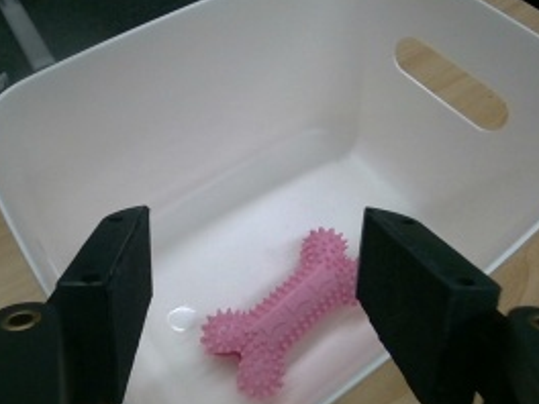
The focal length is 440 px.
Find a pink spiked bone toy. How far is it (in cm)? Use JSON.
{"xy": [256, 333], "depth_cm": 25.6}
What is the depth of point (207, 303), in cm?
29.5
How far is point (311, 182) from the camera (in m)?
0.347
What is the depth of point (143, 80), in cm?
24.0
